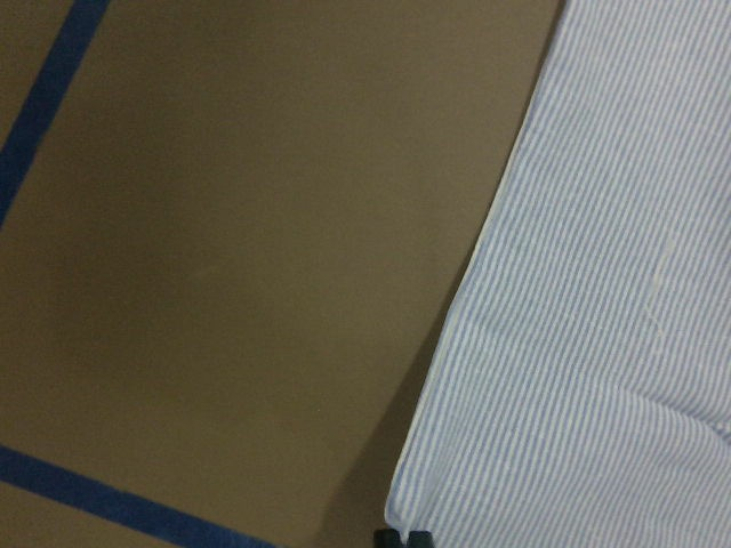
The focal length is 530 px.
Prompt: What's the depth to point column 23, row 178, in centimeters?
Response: 16.1 centimeters

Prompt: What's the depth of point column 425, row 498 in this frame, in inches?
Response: 6.5 inches

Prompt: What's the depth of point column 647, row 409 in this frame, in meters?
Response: 0.180 meters

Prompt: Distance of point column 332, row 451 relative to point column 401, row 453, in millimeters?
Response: 22 millimeters

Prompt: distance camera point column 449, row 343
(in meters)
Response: 0.174 meters

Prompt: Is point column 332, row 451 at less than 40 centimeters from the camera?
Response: yes

